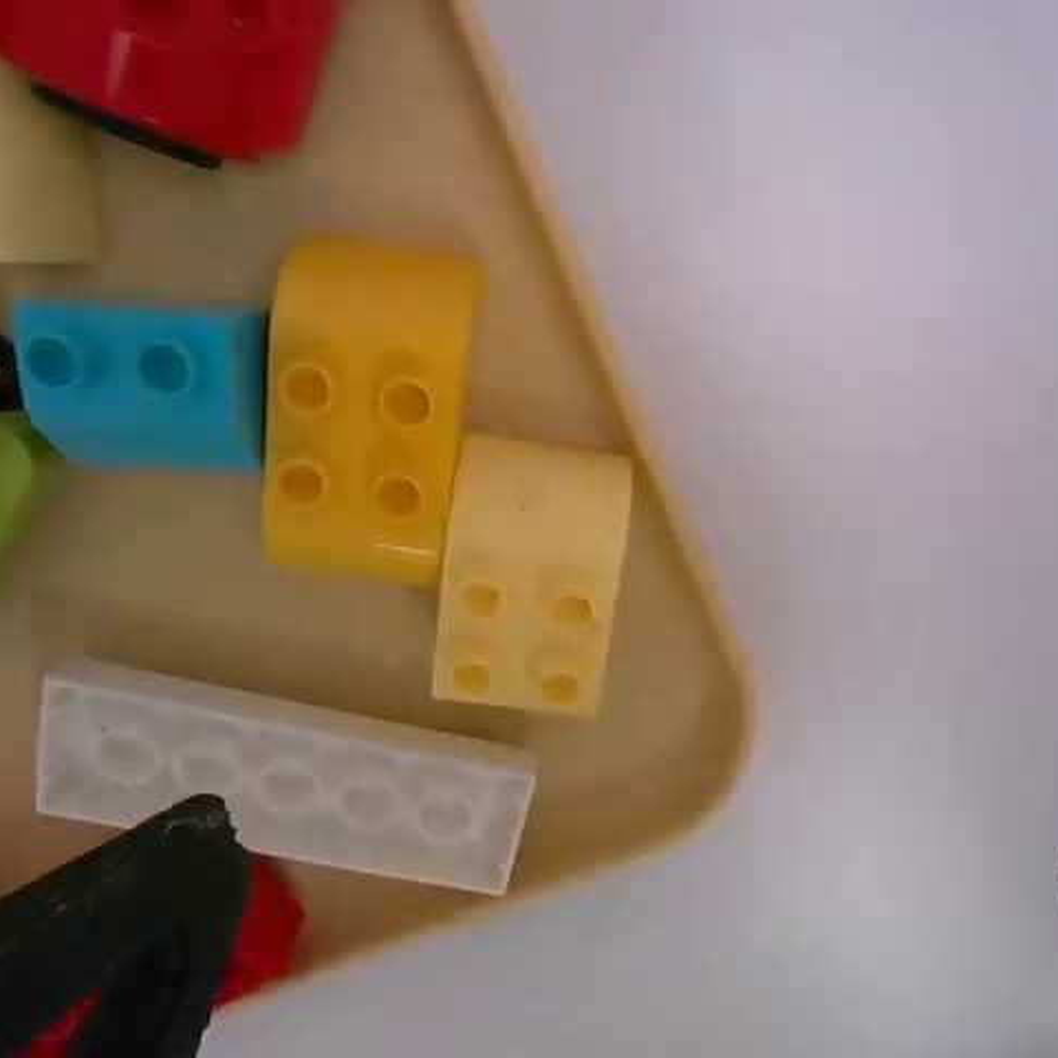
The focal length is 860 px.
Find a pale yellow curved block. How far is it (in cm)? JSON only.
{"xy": [536, 583], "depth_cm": 15.4}
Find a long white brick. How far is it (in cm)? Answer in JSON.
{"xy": [289, 772], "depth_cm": 17.4}
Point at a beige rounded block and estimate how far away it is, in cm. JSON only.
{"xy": [12, 155], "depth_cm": 13.5}
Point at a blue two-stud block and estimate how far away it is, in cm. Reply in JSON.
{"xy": [137, 382], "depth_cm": 13.1}
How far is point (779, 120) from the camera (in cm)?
15.4
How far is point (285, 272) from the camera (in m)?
0.141
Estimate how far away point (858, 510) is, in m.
0.178
